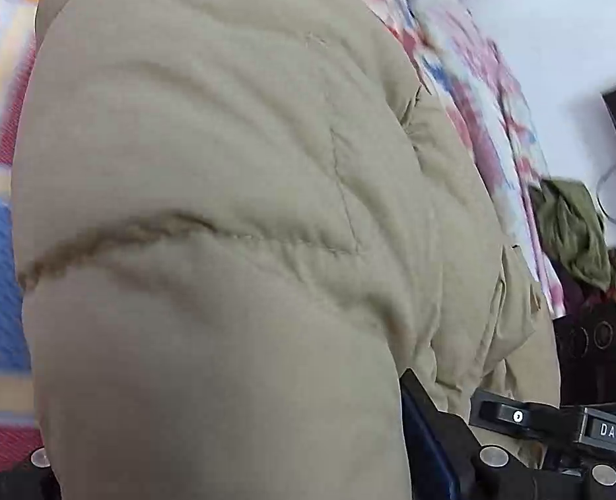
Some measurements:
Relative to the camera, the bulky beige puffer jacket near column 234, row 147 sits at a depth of 9.1 cm.
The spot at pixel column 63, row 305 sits 7.6 cm from the camera.
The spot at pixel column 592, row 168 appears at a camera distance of 100.4 cm.
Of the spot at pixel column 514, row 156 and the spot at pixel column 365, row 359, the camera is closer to the spot at pixel column 365, row 359.
